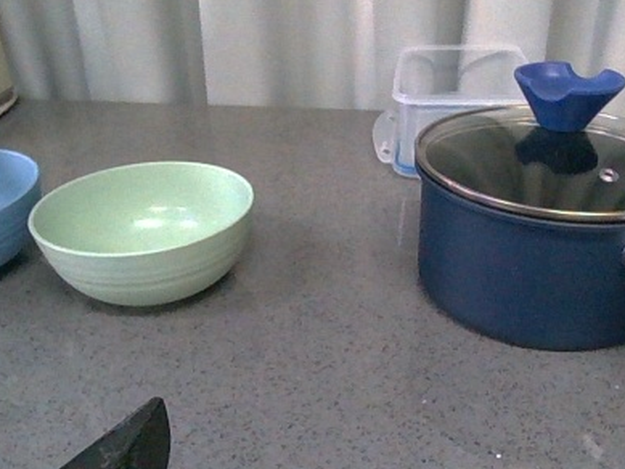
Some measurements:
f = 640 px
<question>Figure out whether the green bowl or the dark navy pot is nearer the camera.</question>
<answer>the dark navy pot</answer>
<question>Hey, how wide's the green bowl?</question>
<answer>4.6 inches</answer>
